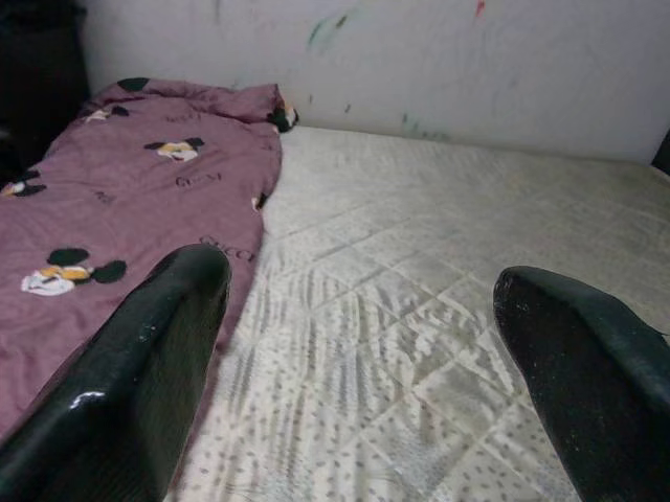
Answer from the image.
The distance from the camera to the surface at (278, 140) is 1.124 metres.
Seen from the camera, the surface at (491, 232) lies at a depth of 0.890 metres.
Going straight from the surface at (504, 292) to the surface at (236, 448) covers 0.428 metres.
